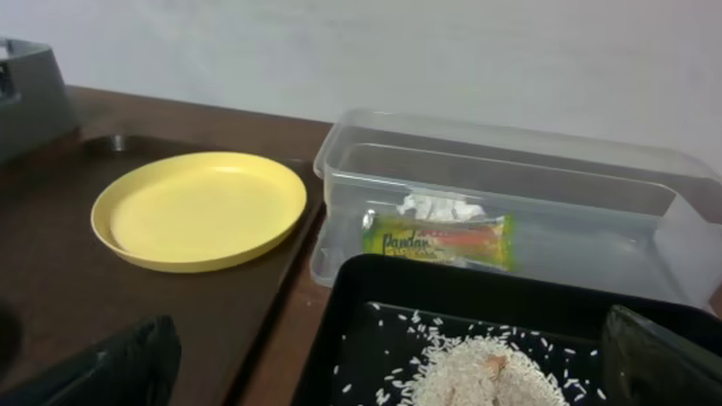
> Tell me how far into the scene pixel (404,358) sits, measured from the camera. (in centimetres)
28.4 cm.
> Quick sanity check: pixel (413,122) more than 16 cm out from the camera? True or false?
True.
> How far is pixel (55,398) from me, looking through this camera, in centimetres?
6.5 cm.
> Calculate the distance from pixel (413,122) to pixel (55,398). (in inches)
13.9 in.
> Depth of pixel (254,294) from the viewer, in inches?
12.8 in.
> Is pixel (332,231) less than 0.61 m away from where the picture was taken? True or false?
True.
